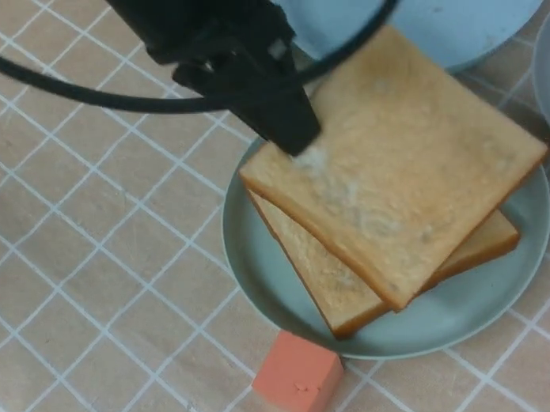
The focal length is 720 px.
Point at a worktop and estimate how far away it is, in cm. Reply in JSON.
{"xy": [53, 316], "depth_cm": 46.3}
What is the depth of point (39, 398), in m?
0.44
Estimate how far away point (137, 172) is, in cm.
49.2
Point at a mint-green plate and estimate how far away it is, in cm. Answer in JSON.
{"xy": [449, 316], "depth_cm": 40.2}
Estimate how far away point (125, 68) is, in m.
0.53
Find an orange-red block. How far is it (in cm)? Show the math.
Position in the image: (297, 383)
Edges: (265, 359), (334, 395)
Apparent size = sqrt((334 - 265)**2 + (395 - 359)**2) = 78 px
Actual size ~ 4.4 cm
Distance from the camera = focal length * actual size / apparent size = 720 * 4.4 / 78 = 40.6 cm
